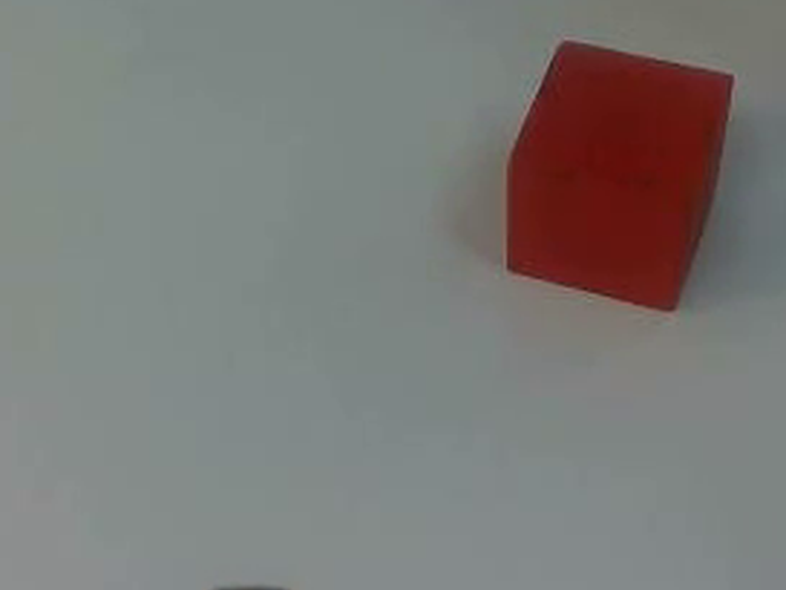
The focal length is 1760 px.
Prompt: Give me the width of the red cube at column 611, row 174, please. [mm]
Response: 54 mm

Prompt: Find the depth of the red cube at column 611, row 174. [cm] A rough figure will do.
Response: 46 cm

